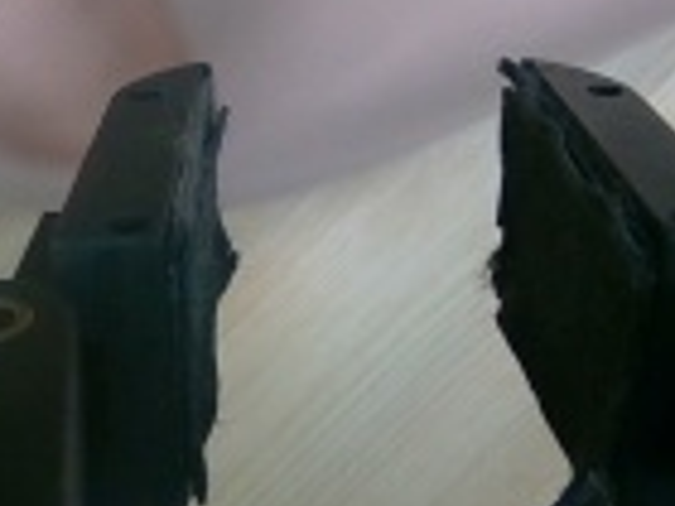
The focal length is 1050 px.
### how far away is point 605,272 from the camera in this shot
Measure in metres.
Approximately 0.089 m

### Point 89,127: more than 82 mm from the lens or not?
Yes

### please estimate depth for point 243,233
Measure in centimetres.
Approximately 21.4 cm

